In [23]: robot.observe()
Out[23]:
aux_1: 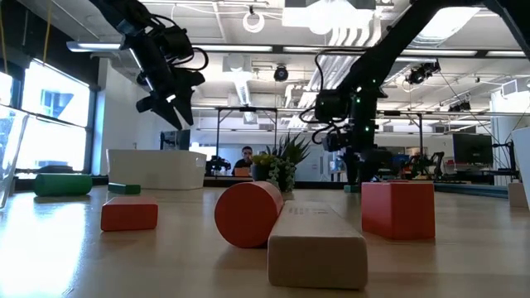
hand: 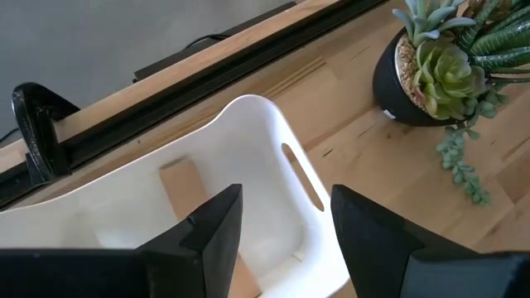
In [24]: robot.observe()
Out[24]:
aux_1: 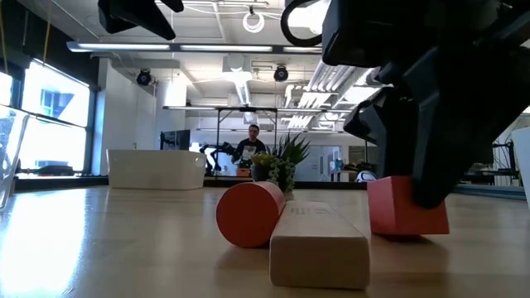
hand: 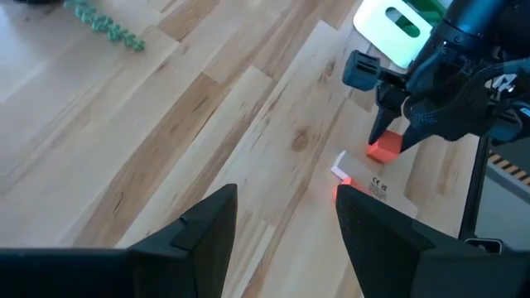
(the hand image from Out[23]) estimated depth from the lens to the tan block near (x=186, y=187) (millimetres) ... 223
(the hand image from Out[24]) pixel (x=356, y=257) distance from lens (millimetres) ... 89
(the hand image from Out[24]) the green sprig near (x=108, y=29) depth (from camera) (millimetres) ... 315
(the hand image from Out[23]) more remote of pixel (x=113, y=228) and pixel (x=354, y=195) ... pixel (x=113, y=228)
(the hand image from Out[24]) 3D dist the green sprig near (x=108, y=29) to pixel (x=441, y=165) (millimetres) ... 477
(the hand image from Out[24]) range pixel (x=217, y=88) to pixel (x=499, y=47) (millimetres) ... 281
